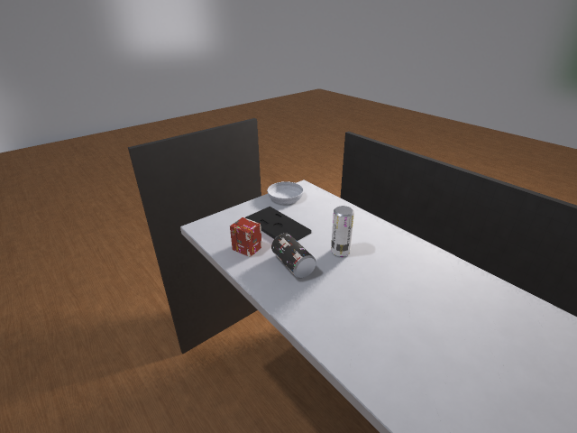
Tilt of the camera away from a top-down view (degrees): 58 degrees
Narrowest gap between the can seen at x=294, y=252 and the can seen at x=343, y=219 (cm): 8.1cm
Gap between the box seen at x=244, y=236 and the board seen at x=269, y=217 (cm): 5.1cm
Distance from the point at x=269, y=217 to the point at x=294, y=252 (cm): 26.3cm
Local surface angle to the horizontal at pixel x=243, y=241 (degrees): 90 degrees
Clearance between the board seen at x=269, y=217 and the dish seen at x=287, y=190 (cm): 3.3cm
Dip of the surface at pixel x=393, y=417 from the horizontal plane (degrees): 0 degrees
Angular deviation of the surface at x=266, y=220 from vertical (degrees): 88 degrees
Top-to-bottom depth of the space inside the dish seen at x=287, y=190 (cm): 3.0cm
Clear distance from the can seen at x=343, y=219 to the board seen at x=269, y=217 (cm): 9.2cm
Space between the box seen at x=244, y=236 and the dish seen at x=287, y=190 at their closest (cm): 22.0cm
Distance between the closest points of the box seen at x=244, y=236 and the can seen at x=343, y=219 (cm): 19.3cm
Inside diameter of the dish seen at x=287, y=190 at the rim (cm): 12.2cm
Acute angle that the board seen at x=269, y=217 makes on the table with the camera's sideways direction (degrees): 48 degrees
